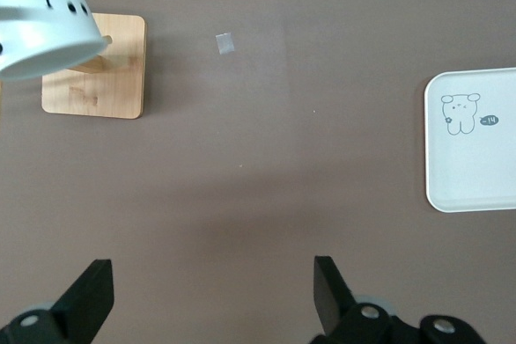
Q1. The cup at column 37, row 25, relative to the gripper: left side or right side?
A1. left

Q2. What vertical offset, in the gripper frame, lies between the cup at column 37, row 25 and the gripper's approach axis? Use centimeters.
A2. up by 13.9 centimetres

Q3. What's the camera depth reading for the cup at column 37, row 25? Use centimeters.
A3. 26.1 centimetres

